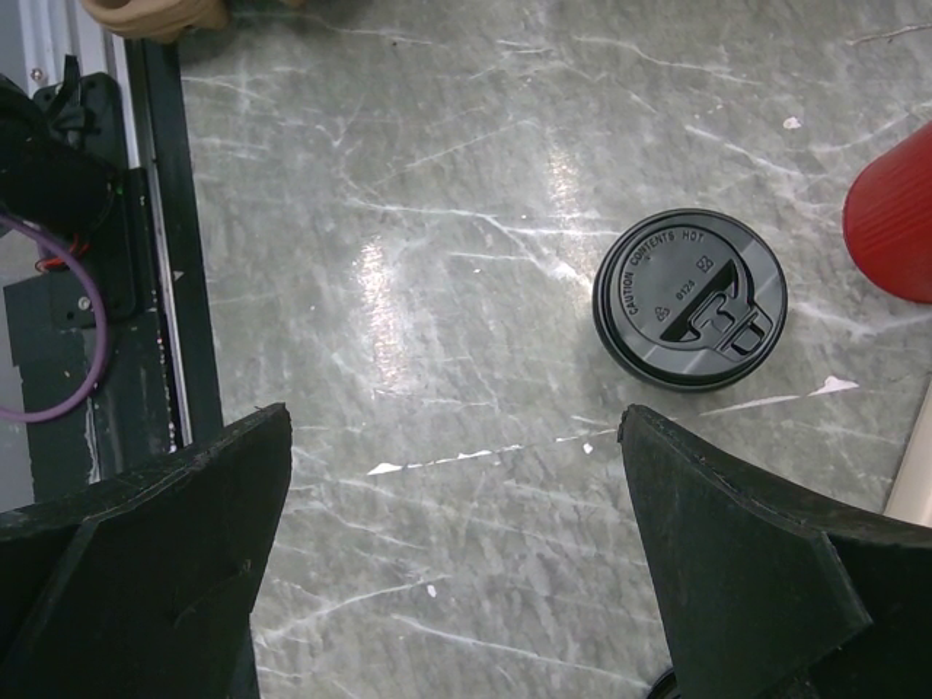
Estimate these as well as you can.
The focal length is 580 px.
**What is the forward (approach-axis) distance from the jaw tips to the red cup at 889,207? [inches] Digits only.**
7

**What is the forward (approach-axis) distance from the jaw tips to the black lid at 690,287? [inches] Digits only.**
4

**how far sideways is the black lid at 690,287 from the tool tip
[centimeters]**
11 to the right

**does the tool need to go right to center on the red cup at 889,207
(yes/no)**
Yes

